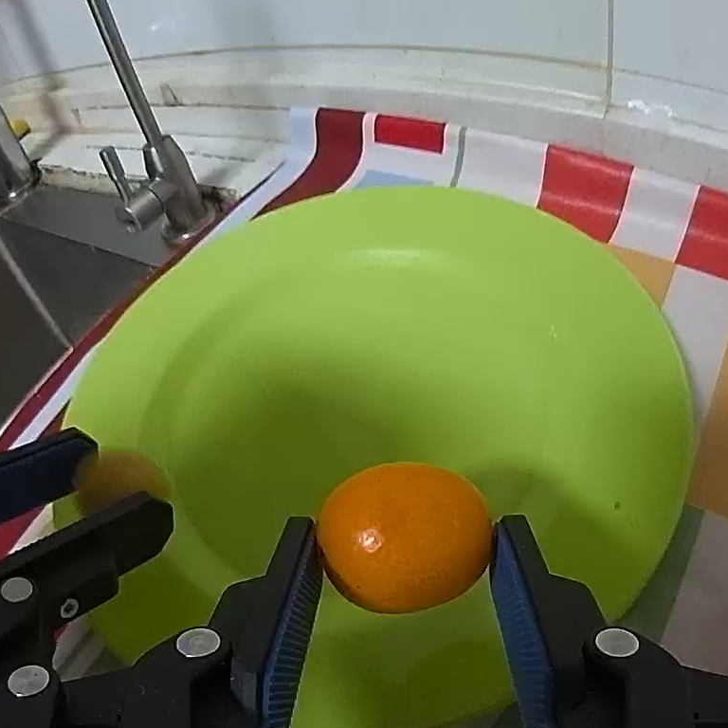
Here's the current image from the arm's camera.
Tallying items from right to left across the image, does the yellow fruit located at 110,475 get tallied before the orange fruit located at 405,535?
No

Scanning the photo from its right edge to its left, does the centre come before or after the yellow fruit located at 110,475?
Before

